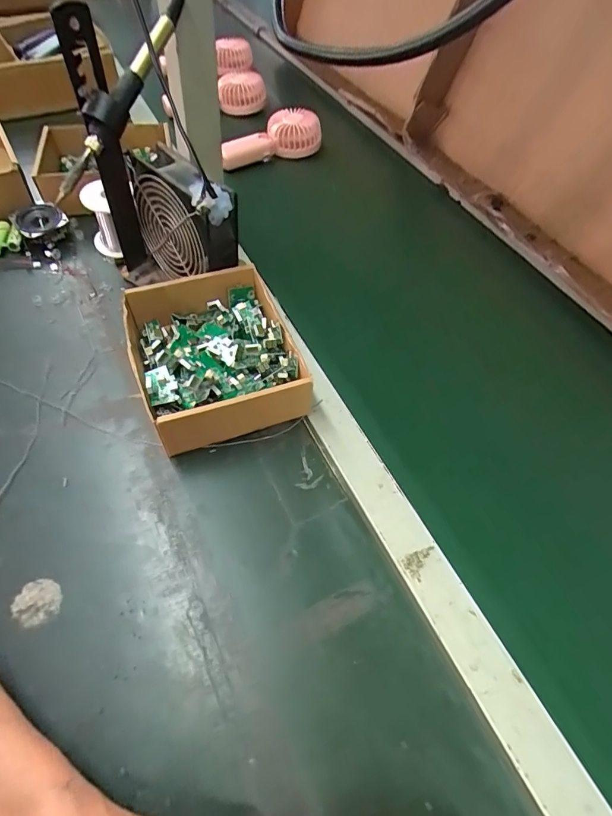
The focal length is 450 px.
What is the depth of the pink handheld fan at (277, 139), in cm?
72.3
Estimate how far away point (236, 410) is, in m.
0.405
